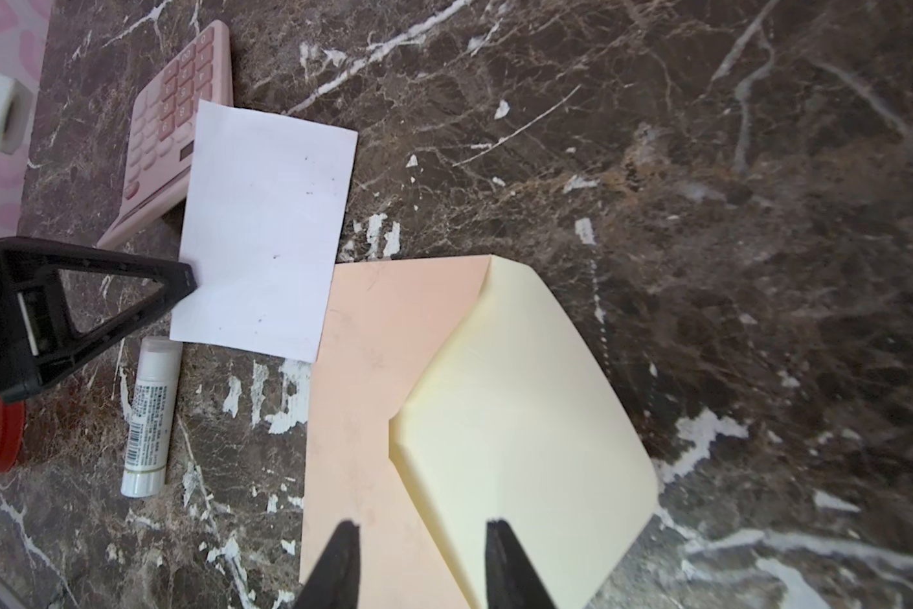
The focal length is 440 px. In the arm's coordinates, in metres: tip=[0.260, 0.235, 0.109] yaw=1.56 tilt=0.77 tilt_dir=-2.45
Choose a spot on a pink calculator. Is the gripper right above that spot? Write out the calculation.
Pink calculator: at (196, 76)
Going straight down, the gripper lands at: (541, 412)
Offset right in the picture ≈ -0.239 m
Offset up in the picture ≈ 0.192 m
Picture right, in the arm's axes = (cos(yaw), sin(yaw)) = (cos(1.56), sin(1.56)) = (0.011, 1.000)
Picture up, in the arm's axes = (-sin(yaw), cos(yaw)) = (-1.000, 0.011)
Move = offset right × picture right + offset up × picture up = -0.239 × (0.011, 1.000) + 0.192 × (-1.000, 0.011) = (-0.195, -0.237) m
Target = tip + move = (0.260, 0.235) + (-0.195, -0.237) = (0.065, -0.002) m
Length of the move = √((-0.195)² + (-0.237)²) = 0.307 m
Lined up (within 0.02 m)? 0.307 ≥ 0.02, so no
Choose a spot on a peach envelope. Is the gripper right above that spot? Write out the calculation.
Peach envelope: at (468, 425)
Going straight down, the gripper lands at: (541, 412)
Offset right in the picture ≈ -0.032 m
Offset up in the picture ≈ -0.008 m
Picture right, in the arm's axes = (cos(yaw), sin(yaw)) = (cos(1.56), sin(1.56)) = (0.011, 1.000)
Picture up, in the arm's axes = (-sin(yaw), cos(yaw)) = (-1.000, 0.011)
Move = offset right × picture right + offset up × picture up = -0.032 × (0.011, 1.000) + (-0.008) × (-1.000, 0.011) = (0.008, -0.032) m
Target = tip + move = (0.260, 0.235) + (0.008, -0.032) = (0.268, 0.203) m
Length of the move = √(0.008² + (-0.032)²) = 0.033 m
Lined up (within 0.02 m)? 0.033 ≥ 0.02, so no
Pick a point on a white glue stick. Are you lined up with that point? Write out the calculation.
White glue stick: at (161, 352)
Going straight down, the gripper lands at: (541, 412)
Offset right in the picture ≈ -0.254 m
Offset up in the picture ≈ 0.011 m
Picture right, in the arm's axes = (cos(yaw), sin(yaw)) = (cos(1.56), sin(1.56)) = (0.011, 1.000)
Picture up, in the arm's axes = (-sin(yaw), cos(yaw)) = (-1.000, 0.011)
Move = offset right × picture right + offset up × picture up = -0.254 × (0.011, 1.000) + 0.011 × (-1.000, 0.011) = (-0.014, -0.254) m
Target = tip + move = (0.260, 0.235) + (-0.014, -0.254) = (0.246, -0.019) m
Length of the move = √((-0.014)² + (-0.254)²) = 0.254 m
Lined up (within 0.02 m)? 0.254 ≥ 0.02, so no
